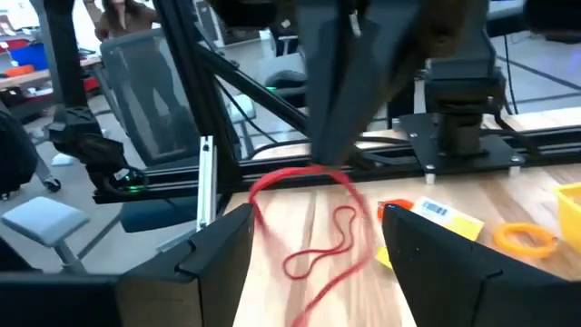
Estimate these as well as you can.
Quick one: lateral offset from the jaws to the yellow basket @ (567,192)?
[1] left 25.2 cm
[2] right 25.2 cm
Answer: 2
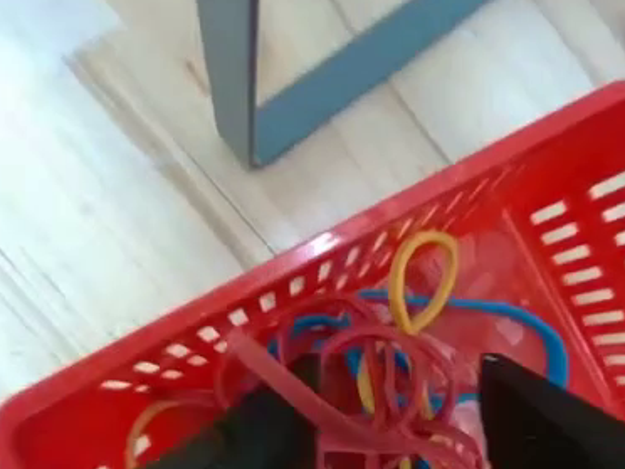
Quick one: lateral offset from the jaws to the red basket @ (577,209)?
[1] right 5.3 cm
[2] left 5.3 cm
Answer: 1
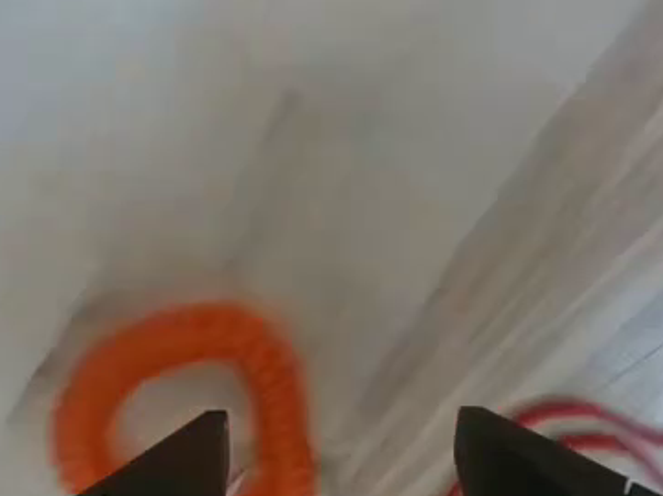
Quick one: lateral offset from the jaws to the orange coil?
[1] right 2.8 cm
[2] left 2.8 cm
Answer: 2
